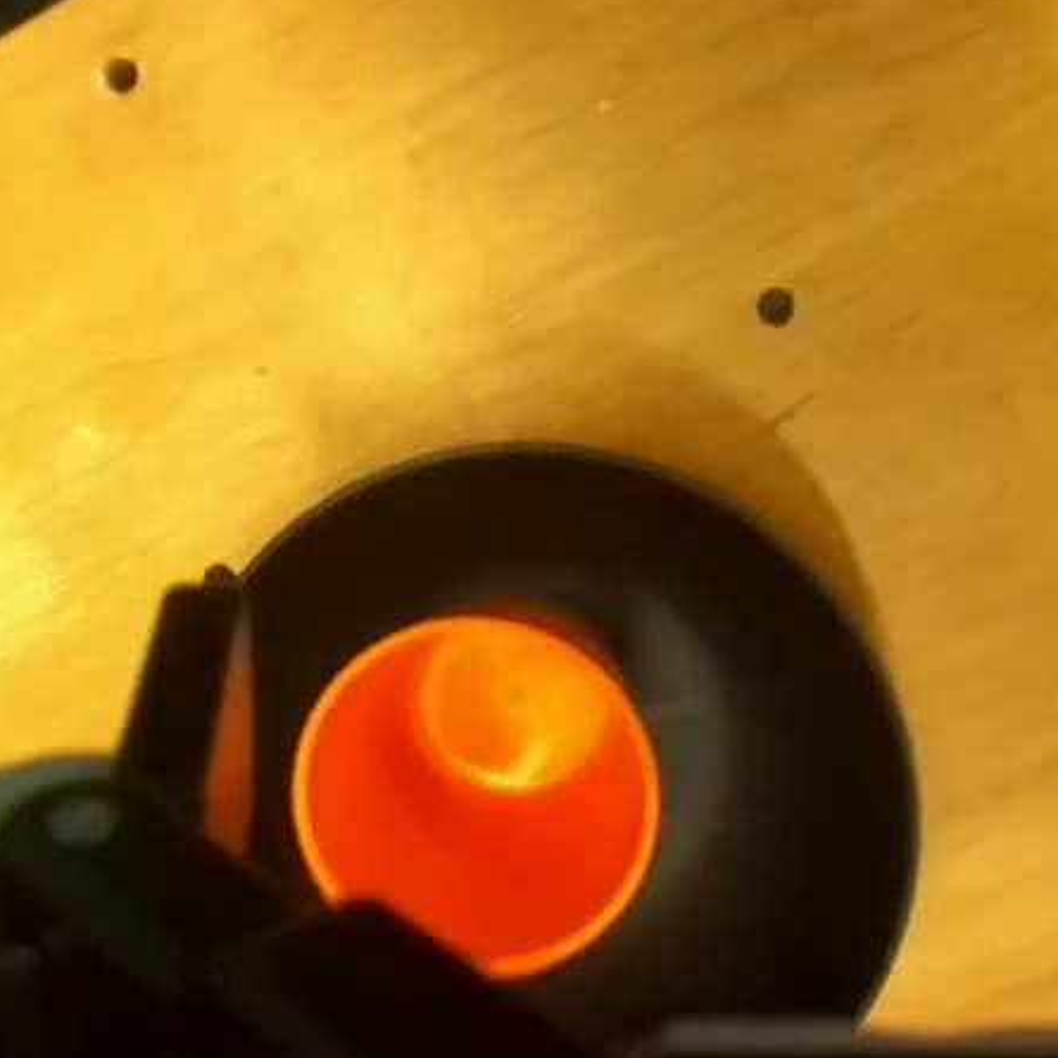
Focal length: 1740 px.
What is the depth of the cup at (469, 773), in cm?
42.9
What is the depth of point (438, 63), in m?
0.439
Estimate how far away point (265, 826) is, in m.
0.444
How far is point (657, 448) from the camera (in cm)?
44.8
